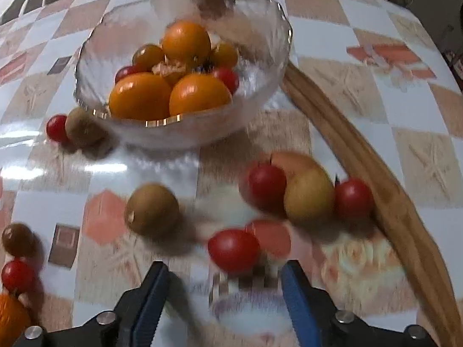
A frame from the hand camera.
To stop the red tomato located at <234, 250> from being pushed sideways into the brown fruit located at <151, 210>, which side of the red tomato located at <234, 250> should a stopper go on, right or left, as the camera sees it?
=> Left.
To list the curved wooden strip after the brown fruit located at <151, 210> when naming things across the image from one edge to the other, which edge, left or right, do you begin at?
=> Left.
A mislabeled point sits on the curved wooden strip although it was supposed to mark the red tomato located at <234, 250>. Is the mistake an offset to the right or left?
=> Right.
